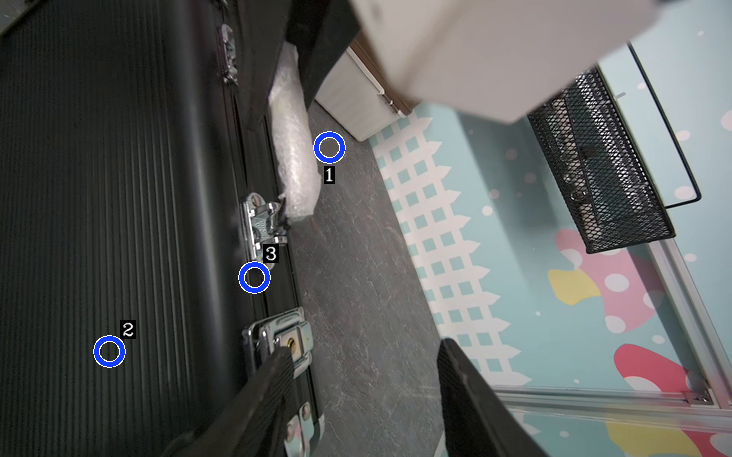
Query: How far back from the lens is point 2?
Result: Depth: 9.9 centimetres.
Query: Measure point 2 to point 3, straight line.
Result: That's roughly 5.7 centimetres.
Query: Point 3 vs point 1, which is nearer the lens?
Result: Pretty sure it's point 3.
